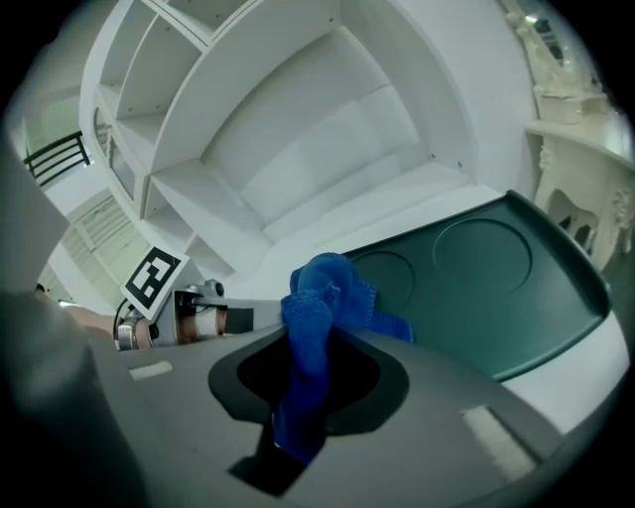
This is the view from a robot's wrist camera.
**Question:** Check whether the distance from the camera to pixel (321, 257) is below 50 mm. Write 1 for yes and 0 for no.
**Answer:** 0

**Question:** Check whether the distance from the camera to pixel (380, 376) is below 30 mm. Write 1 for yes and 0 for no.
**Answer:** 0

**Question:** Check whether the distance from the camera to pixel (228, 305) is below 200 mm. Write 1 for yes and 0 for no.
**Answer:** 1

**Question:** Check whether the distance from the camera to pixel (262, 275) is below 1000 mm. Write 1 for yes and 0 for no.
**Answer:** 1

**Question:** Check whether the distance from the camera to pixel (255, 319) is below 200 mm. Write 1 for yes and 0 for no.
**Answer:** 1

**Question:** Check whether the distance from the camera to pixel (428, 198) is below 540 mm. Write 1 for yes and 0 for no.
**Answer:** 1

